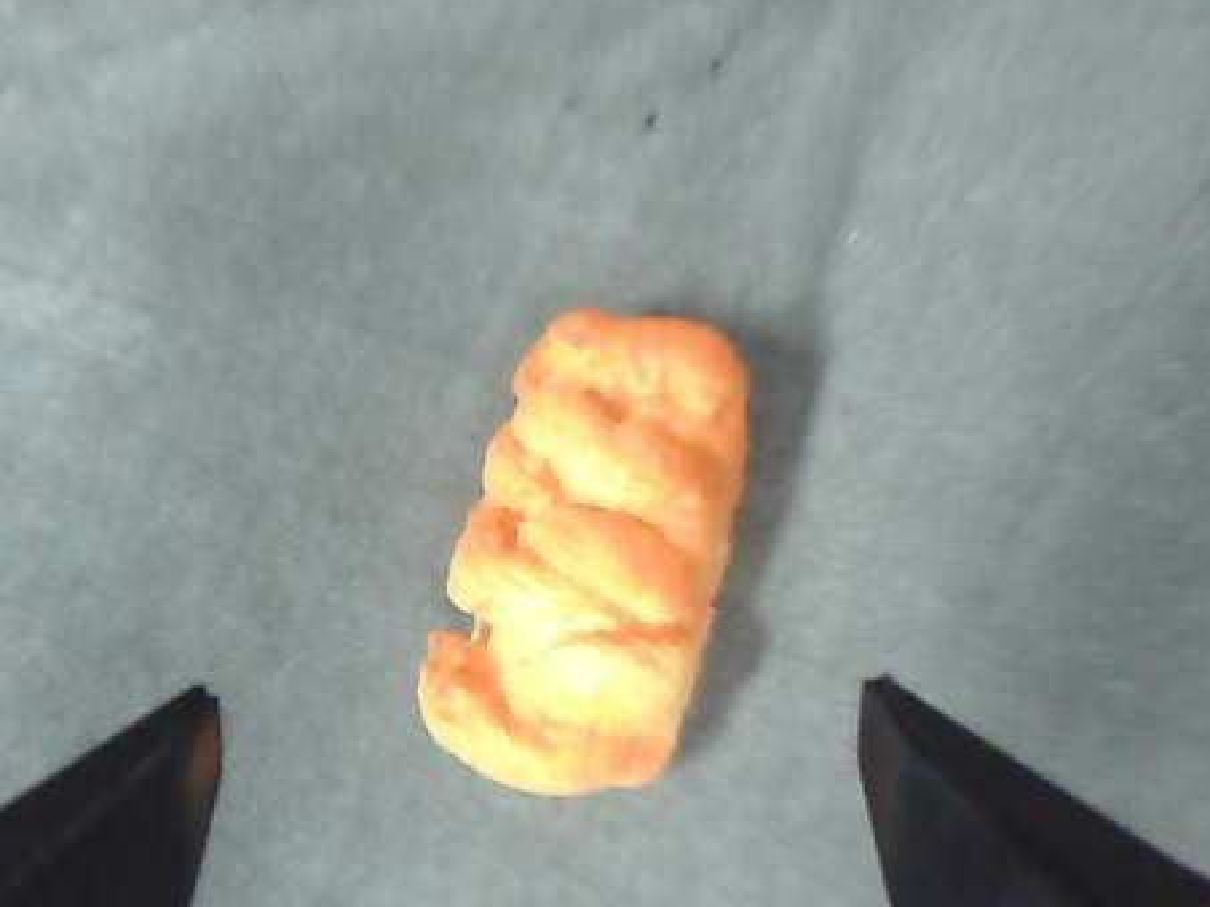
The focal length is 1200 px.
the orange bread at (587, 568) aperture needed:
57mm
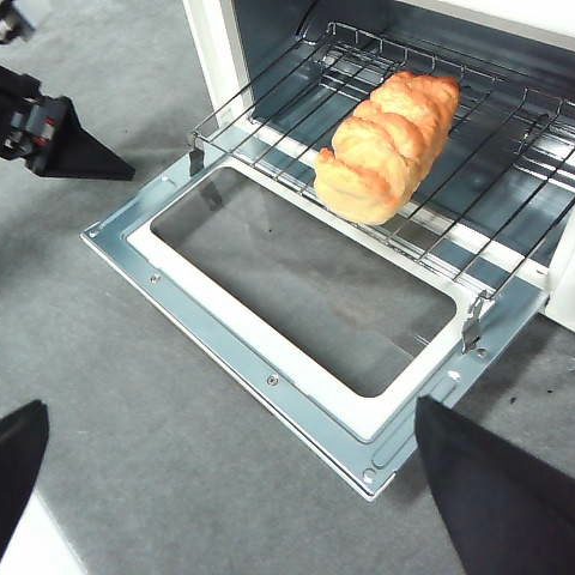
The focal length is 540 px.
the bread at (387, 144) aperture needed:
58mm
